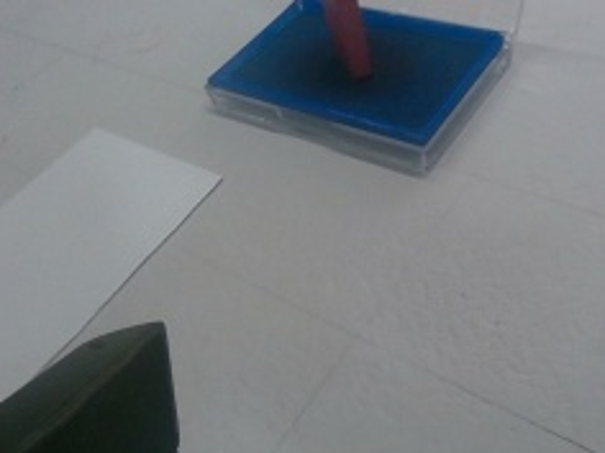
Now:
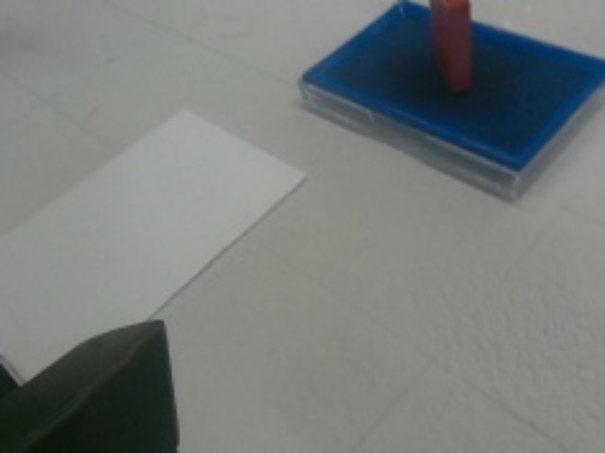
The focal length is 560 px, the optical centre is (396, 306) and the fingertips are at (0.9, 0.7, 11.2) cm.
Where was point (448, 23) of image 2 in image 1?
[339, 13]
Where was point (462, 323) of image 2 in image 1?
[383, 298]
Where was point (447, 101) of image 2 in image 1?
[350, 88]
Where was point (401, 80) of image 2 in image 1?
[304, 74]
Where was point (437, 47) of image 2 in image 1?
[333, 37]
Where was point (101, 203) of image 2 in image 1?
[17, 231]
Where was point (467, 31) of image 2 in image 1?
[359, 19]
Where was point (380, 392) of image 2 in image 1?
[309, 374]
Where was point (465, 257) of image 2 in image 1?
[381, 235]
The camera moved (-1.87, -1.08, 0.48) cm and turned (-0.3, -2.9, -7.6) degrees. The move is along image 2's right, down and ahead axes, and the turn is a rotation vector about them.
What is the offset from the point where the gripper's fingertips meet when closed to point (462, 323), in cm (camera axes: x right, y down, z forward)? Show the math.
Match in image 1: (383, 298)
Lens distortion: small
Corrected for the turn = (383, 298) rotated by (0.3, 2.9, 7.6) degrees = (413, 295)
Shift in x = 413 − 462 = -49 px
Pixels from centre = 413 − 396 = 17 px
Depth = (focal length × move right − pixels from centre × move ahead) / shift = (560 × (-1.87) − 17 × 0.48) / (-49) = (-1047.2 − 8.16) / (-49) = -1055.36 / (-49) = 21.5 cm
Right of the camera = (x − centre x) × depth / focal length = (462 − 396) × 21.5 / 560 = 2.5 cm
Down from the camera = (y − centre y) × depth / focal length = (323 − 306) × 21.5 / 560 = 0.7 cm
Offset = (right, down, depth) − fingertips = (2.5, 0.7, 21.5) − (0.9, 0.7, 11.2) = (1.6, 0.0, 10.3) cm
Would closing now pinch that exact spot? no
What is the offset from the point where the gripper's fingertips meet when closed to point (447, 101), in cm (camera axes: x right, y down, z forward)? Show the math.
Match in image 1: (350, 88)
Lens distortion: small
Corrected for the turn = (350, 88) rotated by (0.3, 2.9, 7.6) degrees = (408, 83)
Shift in x = 408 − 447 = -39 px
Pixels from centre = 408 − 396 = 12 px
Depth = (focal length × move right − pixels from centre × move ahead) / shift = (560 × (-1.87) − 12 × 0.48) / (-39) = (-1047.2 − 5.76) / (-39) = -1052.96 / (-39) = 27.0 cm
Right of the camera = (x − centre x) × depth / focal length = (447 − 396) × 27.0 / 560 = 2.5 cm
Down from the camera = (y − centre y) × depth / focal length = (101 − 306) × 27.0 / 560 = -9.9 cm
Offset = (right, down, depth) − fingertips = (2.5, -9.9, 27.0) − (0.9, 0.7, 11.2) = (1.6, -10.6, 15.8) cm
Would closing now pinch that exact spot? no
